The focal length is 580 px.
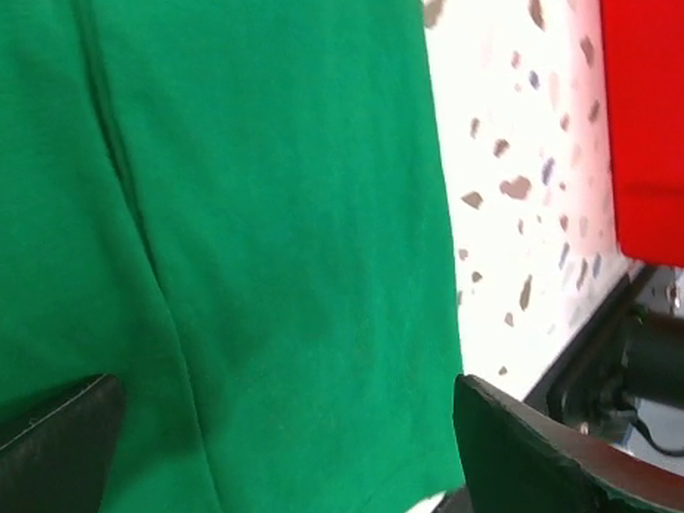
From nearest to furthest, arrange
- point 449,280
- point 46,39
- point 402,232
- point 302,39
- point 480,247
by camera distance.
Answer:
point 46,39
point 302,39
point 402,232
point 449,280
point 480,247

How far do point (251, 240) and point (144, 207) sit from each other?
3.6cm

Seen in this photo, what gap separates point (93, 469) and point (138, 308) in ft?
0.132

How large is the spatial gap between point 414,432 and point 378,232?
9.3cm

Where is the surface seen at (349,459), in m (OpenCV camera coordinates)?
(0.003, 0.077, 0.216)

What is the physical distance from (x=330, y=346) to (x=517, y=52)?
0.165 m

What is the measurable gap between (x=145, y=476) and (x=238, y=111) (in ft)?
0.341

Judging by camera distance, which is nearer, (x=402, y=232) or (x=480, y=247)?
(x=402, y=232)

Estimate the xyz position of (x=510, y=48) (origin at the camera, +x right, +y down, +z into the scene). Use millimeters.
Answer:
(75, -92, 264)

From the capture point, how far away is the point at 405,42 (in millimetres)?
207

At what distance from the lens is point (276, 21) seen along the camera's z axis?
165mm

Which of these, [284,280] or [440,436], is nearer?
[284,280]

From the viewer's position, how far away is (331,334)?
19.9cm

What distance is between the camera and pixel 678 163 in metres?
0.338

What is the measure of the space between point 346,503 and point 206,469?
7.4 centimetres

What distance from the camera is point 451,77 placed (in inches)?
9.27

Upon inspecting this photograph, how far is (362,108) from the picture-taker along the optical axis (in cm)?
19.6

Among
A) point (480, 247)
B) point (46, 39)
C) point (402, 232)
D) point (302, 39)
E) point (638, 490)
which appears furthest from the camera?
point (480, 247)

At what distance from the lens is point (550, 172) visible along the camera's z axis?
310 millimetres

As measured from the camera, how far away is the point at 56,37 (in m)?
0.124

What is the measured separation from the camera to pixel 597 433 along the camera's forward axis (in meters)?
0.390

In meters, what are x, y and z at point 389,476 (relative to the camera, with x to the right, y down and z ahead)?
(0.020, 0.093, 0.238)

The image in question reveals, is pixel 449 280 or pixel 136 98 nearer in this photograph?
pixel 136 98
